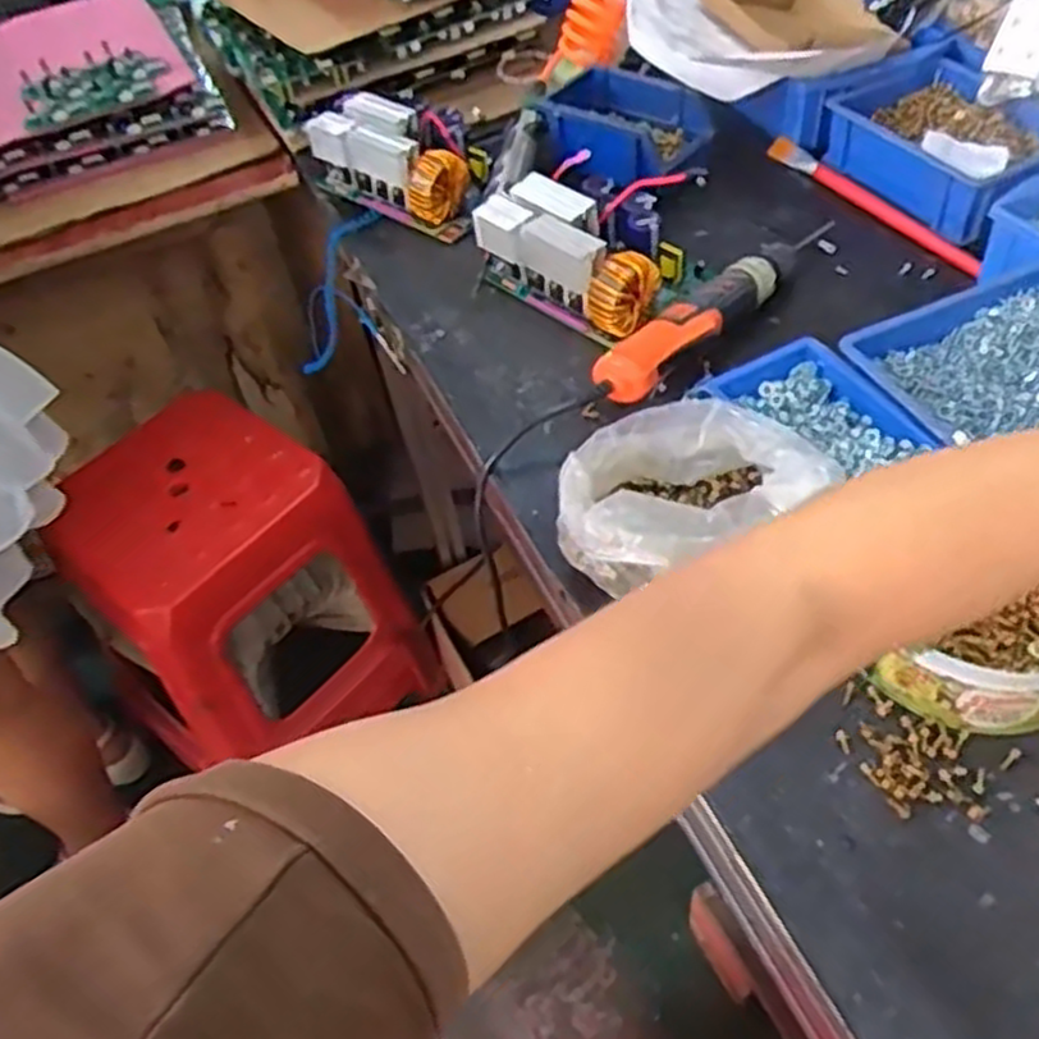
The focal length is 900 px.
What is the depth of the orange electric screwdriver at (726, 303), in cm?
75.1
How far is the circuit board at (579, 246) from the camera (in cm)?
79.8
